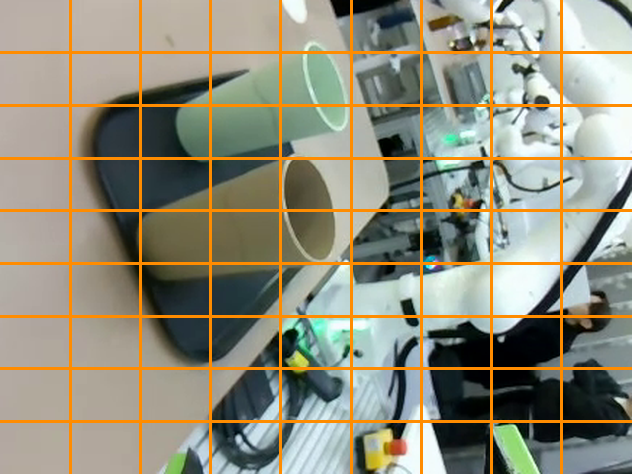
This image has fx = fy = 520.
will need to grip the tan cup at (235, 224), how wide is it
2.8 in

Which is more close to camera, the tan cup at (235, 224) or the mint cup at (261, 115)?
the tan cup

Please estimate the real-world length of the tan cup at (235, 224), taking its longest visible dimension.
6.5 in

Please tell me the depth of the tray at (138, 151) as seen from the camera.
17.1 in

